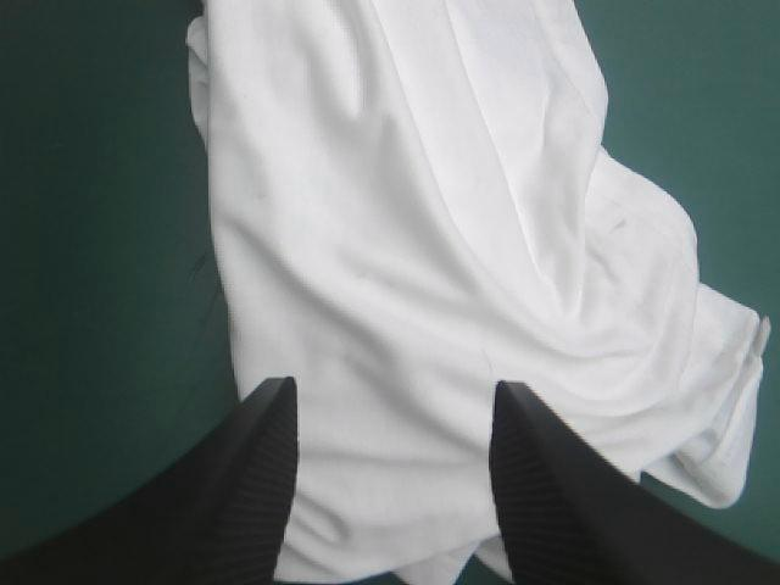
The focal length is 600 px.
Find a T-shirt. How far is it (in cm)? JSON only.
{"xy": [404, 244], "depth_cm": 26.8}
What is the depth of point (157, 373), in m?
0.279
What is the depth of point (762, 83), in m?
0.338
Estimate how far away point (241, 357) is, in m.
0.262
